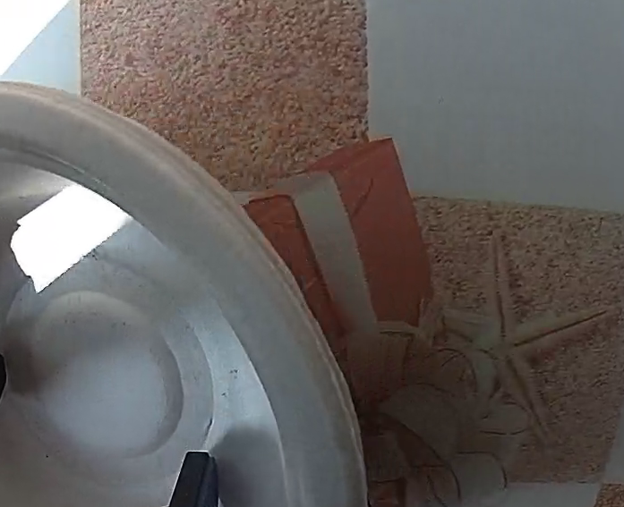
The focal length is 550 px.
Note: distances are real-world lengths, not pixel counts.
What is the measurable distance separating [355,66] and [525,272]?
53 mm

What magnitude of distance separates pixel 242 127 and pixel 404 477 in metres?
0.087

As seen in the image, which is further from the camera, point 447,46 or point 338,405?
point 447,46

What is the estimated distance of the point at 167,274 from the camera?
0.112 meters

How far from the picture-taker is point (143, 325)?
11.6cm

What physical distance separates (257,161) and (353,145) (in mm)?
20

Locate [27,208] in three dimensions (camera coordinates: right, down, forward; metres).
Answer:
(-0.062, -0.011, 0.111)

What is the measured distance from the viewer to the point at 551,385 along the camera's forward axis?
0.112 m

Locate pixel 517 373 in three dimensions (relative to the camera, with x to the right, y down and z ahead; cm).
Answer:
(4.5, 2.5, 11.3)

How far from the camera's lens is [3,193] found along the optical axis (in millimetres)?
105

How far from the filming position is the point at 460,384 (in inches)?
4.55

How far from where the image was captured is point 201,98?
111 mm

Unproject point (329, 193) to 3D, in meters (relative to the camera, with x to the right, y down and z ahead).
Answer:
(0.004, -0.012, 0.112)

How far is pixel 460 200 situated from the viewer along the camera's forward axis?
4.25 inches

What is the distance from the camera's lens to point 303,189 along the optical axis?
0.368 feet

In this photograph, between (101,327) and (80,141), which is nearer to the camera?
(80,141)

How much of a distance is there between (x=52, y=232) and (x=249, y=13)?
0.209 feet

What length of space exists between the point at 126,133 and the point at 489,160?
6.9 centimetres

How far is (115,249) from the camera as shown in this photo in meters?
0.114

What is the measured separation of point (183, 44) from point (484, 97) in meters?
0.062
